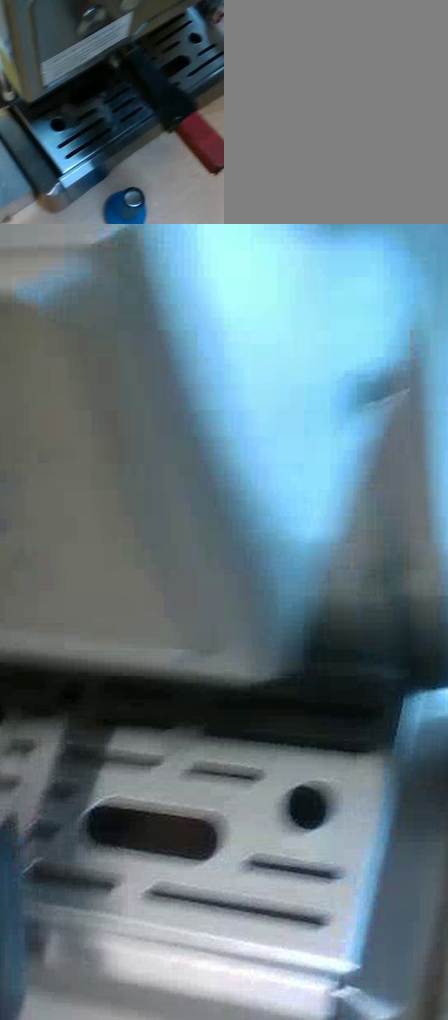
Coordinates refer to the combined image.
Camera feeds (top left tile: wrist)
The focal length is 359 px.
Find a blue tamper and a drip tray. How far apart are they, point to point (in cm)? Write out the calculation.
Blue tamper: pixel (126, 210), depth ≈ 38.6 cm
Drip tray: pixel (84, 139), depth ≈ 42.0 cm
Offset in the image plane ≈ 8.7 cm
Depth offset = 42.0 - 38.6 = 3.4 cm
Straight-line distance = √(offset in the image plane² + depth offset²) = √(8.7² + 3.4²) = 9.3 cm
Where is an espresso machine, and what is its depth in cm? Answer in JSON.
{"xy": [72, 31], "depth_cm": 21.0}
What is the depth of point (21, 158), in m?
0.41
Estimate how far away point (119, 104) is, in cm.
44.2
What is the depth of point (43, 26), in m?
0.19
